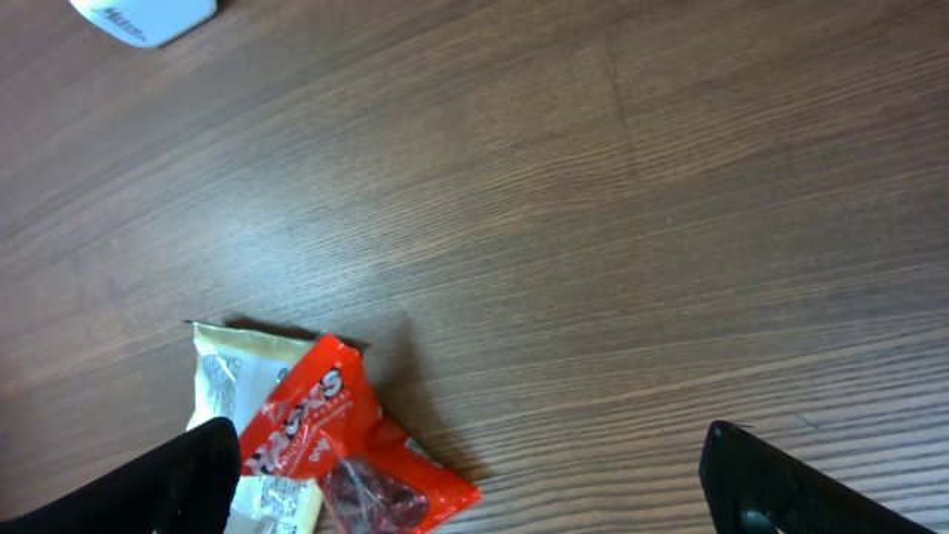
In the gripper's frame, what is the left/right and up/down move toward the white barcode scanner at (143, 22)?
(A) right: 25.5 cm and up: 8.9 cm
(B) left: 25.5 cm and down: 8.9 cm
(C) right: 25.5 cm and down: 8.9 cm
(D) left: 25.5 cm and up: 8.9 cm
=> (D) left: 25.5 cm and up: 8.9 cm
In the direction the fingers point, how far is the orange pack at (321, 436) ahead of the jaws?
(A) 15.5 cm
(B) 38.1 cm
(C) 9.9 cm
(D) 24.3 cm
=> (A) 15.5 cm
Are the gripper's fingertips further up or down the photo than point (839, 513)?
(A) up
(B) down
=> (A) up
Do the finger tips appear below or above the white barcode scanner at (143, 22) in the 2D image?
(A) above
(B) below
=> (B) below
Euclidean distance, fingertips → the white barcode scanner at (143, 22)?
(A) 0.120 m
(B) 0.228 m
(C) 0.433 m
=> (C) 0.433 m
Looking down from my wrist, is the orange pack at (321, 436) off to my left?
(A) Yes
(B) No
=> (A) Yes
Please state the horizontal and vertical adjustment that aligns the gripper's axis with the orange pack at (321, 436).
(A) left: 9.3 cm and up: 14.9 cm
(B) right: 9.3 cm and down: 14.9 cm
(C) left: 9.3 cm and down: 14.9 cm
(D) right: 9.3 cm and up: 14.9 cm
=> (C) left: 9.3 cm and down: 14.9 cm
